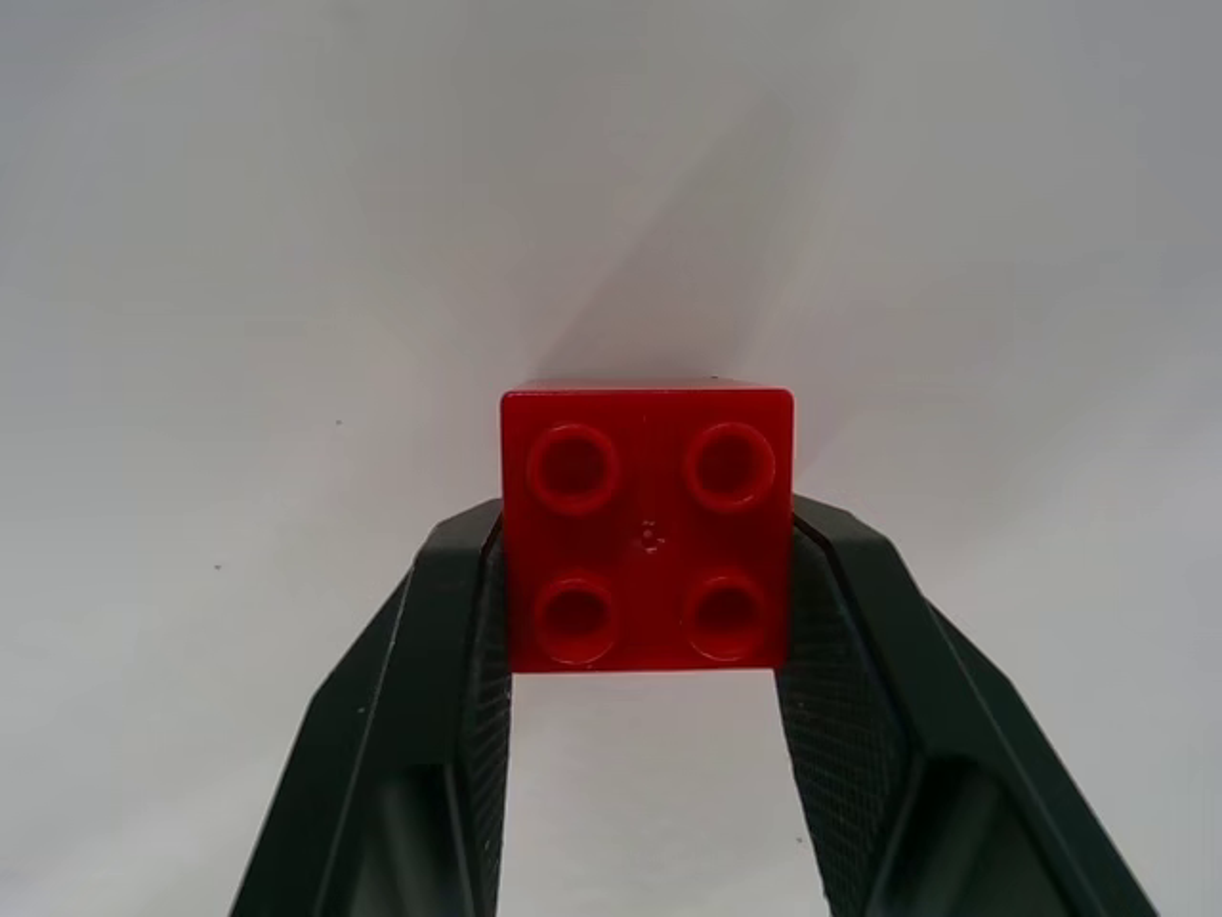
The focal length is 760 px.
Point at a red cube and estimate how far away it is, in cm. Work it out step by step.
Pixel: (648, 530)
Opposite edges: (504, 531), (790, 527)
Size in the image = √((790 − 504)² + (531 − 527)²) = 286 px
Actual size ≈ 3.1 cm
Distance from the camera = focal length × actual size ÷ size in the image = 760 × 3.1 ÷ 286 = 8.2 cm
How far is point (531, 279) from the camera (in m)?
0.123
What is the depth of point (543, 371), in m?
0.124
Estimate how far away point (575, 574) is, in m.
0.082
